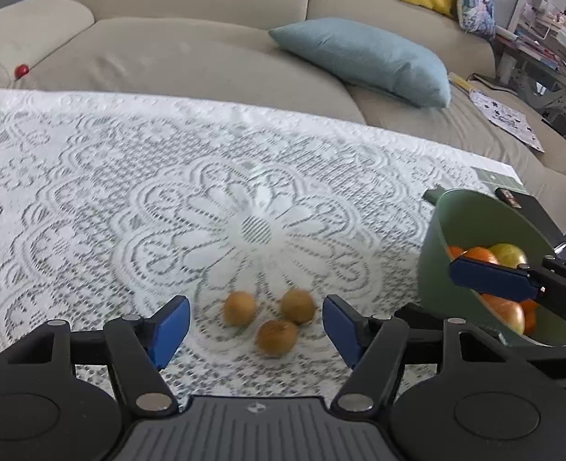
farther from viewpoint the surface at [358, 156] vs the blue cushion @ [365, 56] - the blue cushion @ [365, 56]
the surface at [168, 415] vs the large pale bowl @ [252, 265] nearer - not in this picture
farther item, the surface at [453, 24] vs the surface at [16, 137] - the surface at [453, 24]
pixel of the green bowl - [434, 272]
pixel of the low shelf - not in the image
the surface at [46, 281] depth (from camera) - 22.3 centimeters
